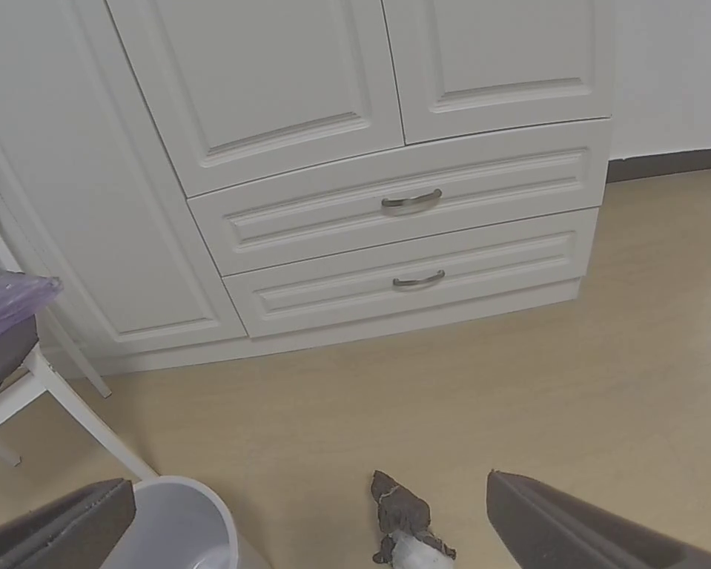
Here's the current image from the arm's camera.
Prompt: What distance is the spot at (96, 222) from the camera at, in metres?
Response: 0.653 metres

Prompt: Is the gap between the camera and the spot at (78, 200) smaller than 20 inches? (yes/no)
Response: no

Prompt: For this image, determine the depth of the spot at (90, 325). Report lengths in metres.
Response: 0.815 metres

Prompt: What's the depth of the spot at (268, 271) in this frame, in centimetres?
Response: 76.4 centimetres

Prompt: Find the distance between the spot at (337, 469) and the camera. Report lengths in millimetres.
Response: 672 millimetres

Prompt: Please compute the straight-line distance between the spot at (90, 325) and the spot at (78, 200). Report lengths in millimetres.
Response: 354 millimetres

